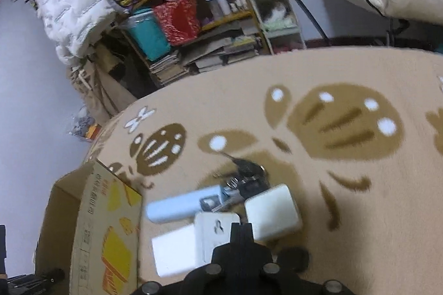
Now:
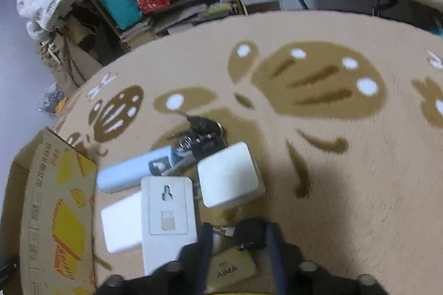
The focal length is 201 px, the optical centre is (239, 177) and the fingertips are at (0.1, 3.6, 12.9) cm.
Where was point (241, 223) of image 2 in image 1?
[282, 252]
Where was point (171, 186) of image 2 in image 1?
[222, 221]
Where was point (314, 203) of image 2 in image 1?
[343, 235]
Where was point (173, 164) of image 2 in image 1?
[223, 202]
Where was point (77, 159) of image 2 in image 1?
[124, 190]
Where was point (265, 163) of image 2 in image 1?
[303, 202]
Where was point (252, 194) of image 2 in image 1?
[291, 228]
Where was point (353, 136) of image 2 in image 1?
[375, 174]
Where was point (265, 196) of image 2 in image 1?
[303, 230]
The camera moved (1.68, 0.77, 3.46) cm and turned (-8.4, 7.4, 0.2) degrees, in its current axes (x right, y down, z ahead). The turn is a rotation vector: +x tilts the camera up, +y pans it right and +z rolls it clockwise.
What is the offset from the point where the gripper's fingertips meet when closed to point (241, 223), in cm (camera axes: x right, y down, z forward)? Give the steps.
Same point in image 1: (282, 252)
Lens distortion: too large to triangulate
Depth by eye ≈ 16.5 cm
Right of the camera = (x − centre x) × depth ÷ focal length = (241 − 239) × 16.5 ÷ 201 = 0.2 cm
Down from the camera = (y − centre y) × depth ÷ focal length = (223 − 177) × 16.5 ÷ 201 = 3.8 cm
Offset = (right, down, depth) − fingertips = (0.2, 3.8, 16.5) − (0.1, 3.6, 12.9) = (0.1, 0.2, 3.6) cm
Would closing now pinch that exact spot? no
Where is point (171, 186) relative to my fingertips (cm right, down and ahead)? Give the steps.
Same point in image 1: (222, 221)
Lens distortion: too large to triangulate
Depth by eye ≈ 17.7 cm
Right of the camera ≈ -6.2 cm
Down from the camera ≈ 0.9 cm
Offset = (right, down, depth) − fingertips = (-6.2, 0.9, 17.7) − (0.1, 3.6, 12.9) = (-6.3, -2.7, 4.8) cm
Would closing now pinch that exact spot? no
